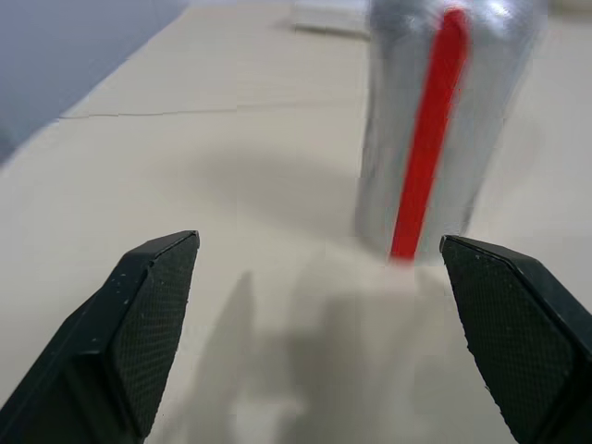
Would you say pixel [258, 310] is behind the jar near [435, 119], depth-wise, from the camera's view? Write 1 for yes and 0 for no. 1
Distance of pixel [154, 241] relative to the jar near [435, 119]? Just about 9.8 centimeters.
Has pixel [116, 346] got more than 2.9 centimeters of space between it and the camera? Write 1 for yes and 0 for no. 1
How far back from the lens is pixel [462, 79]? It's roughly 11.5 centimeters from the lens.
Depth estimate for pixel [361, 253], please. Close to 17.1 centimeters.
